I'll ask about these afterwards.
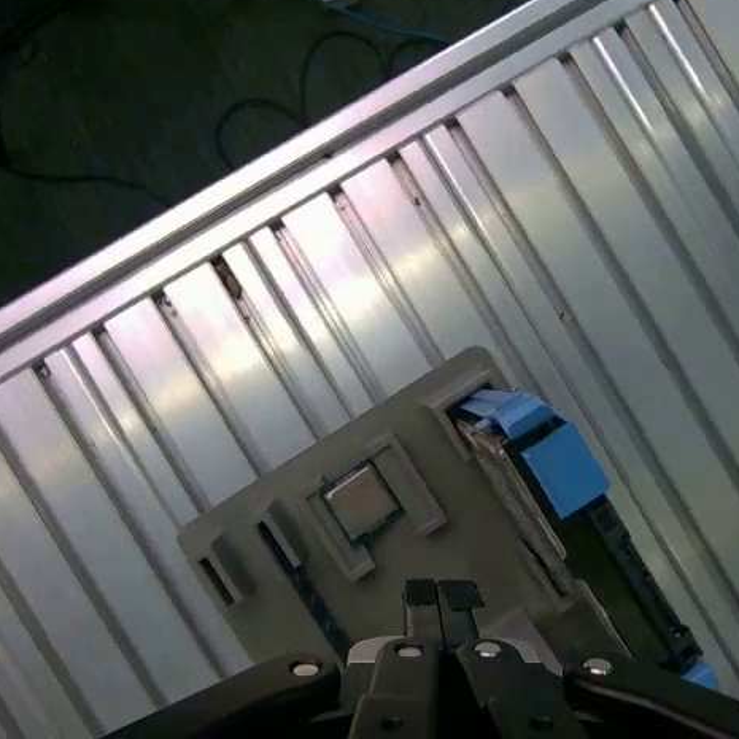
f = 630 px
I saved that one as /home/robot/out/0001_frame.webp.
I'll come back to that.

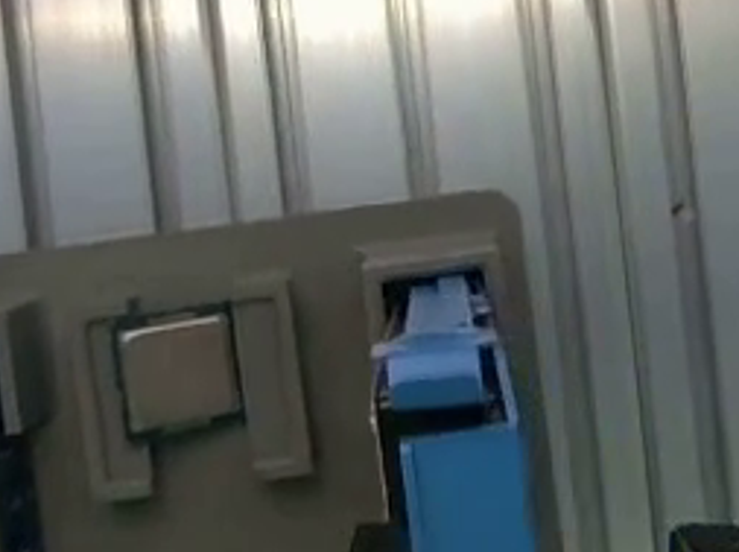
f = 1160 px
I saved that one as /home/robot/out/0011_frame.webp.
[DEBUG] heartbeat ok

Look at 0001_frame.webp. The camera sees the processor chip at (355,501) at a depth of 34.9cm.
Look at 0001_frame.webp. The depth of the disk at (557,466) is 21.0cm.
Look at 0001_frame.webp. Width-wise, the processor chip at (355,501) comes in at 3.2cm.
